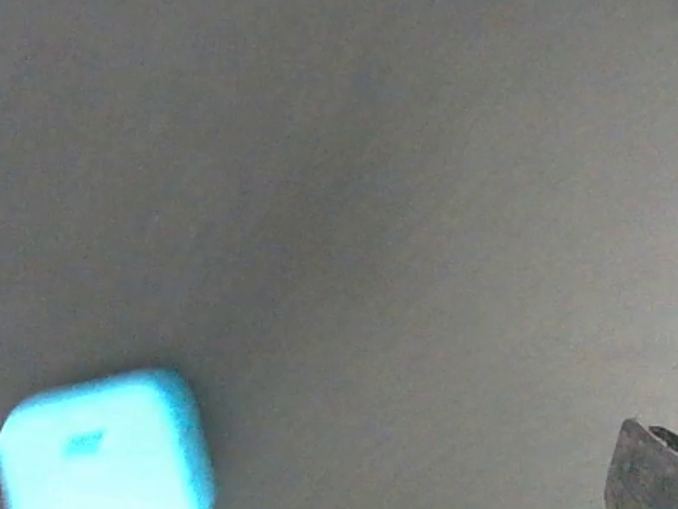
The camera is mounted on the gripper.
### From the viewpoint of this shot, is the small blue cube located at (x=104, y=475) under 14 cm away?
No.

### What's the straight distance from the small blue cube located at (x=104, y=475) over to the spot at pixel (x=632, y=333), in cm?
16.4 cm.

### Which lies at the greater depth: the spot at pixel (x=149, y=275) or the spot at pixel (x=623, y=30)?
The spot at pixel (x=149, y=275).

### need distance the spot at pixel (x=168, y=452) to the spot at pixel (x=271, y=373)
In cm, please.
4.0 cm.

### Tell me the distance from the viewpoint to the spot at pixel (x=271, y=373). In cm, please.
21.7 cm.

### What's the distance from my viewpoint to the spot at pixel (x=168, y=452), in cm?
20.6 cm.

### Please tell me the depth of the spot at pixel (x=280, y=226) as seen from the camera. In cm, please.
21.4 cm.

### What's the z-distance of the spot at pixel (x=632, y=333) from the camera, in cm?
19.6 cm.

